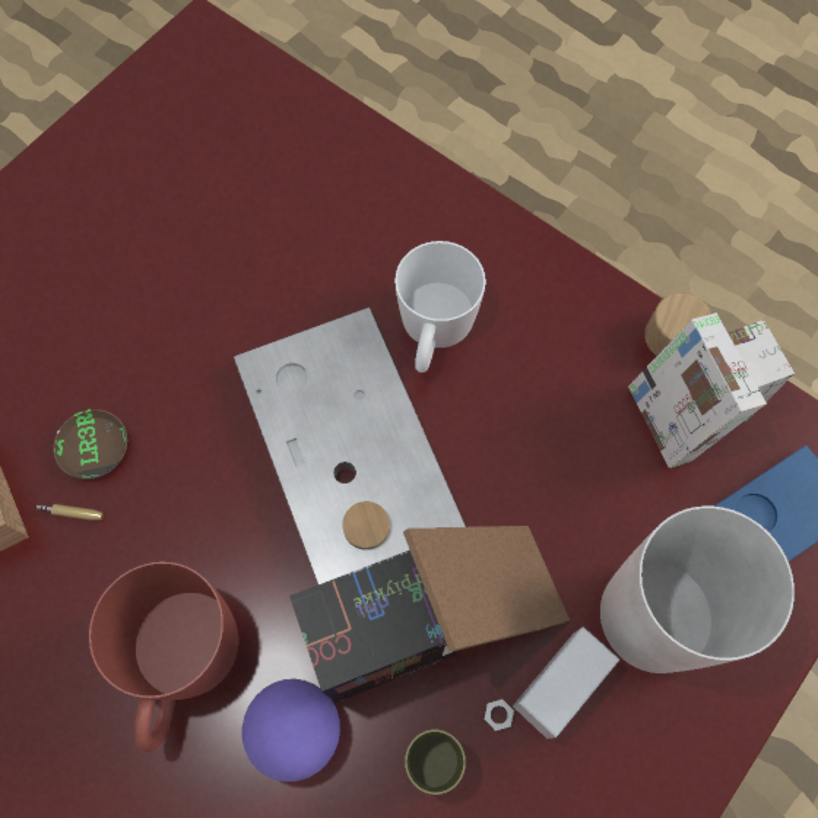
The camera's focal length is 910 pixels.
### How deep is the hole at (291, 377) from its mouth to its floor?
0.5 cm.

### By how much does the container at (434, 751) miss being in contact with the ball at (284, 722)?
4.7 cm.

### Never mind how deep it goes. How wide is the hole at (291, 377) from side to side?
2.6 cm.

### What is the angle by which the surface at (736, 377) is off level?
13 deg.

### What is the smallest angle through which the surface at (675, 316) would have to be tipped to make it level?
0 deg.

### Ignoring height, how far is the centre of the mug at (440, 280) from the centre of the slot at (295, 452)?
17.1 cm.

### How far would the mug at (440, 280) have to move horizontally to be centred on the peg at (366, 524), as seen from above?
19.7 cm.

